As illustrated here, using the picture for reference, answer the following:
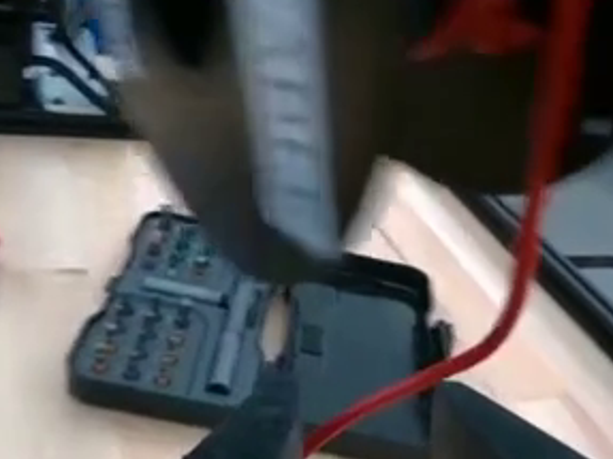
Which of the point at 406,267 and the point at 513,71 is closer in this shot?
the point at 513,71

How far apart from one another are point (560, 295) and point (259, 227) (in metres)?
0.47

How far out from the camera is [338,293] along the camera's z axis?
0.43 m

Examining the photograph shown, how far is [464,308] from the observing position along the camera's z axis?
0.46m

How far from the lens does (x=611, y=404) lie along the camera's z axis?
404 millimetres

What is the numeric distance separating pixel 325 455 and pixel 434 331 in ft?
0.35

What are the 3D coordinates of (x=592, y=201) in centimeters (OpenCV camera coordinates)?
(110.1, -10.3, 268.1)

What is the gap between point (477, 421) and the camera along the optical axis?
8.6cm

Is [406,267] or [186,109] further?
[406,267]

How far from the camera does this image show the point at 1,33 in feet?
1.63

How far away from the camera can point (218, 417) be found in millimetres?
318

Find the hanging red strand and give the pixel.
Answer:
(370,408)

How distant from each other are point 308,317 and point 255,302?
3.9 centimetres

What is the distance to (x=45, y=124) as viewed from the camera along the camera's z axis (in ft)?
1.73

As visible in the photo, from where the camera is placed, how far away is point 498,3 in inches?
2.49

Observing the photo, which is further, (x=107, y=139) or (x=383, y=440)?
(x=107, y=139)

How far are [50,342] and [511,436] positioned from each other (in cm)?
30.9

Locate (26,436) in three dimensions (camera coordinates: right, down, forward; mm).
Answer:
(-122, 91, 295)
